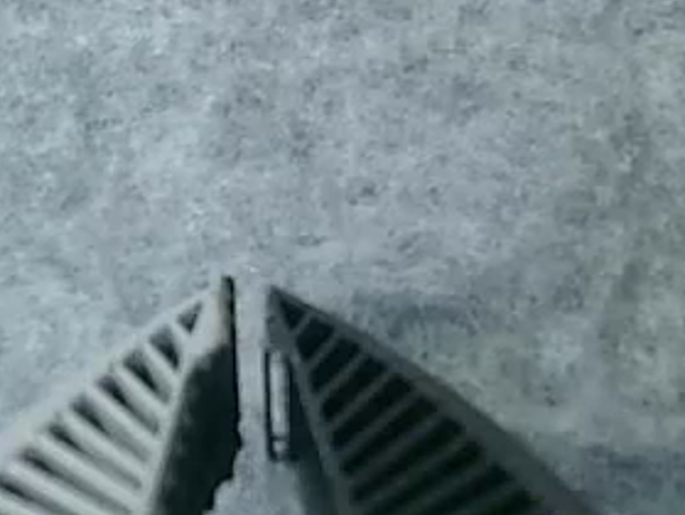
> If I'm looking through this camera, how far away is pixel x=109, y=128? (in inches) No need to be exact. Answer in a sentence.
In camera coordinates, pixel x=109, y=128 has a depth of 8 inches.
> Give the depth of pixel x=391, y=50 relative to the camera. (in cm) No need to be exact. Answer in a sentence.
The estimated depth of pixel x=391, y=50 from the camera is 20 centimeters.
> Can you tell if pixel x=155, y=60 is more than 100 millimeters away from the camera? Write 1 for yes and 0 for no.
1
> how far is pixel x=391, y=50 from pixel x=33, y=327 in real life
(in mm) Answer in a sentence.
The segment joining pixel x=33, y=327 and pixel x=391, y=50 has a length of 80 millimeters.
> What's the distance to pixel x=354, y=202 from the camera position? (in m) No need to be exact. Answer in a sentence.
Along the camera's viewing axis, pixel x=354, y=202 is 0.19 meters out.
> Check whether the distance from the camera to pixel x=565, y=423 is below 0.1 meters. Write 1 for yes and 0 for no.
0
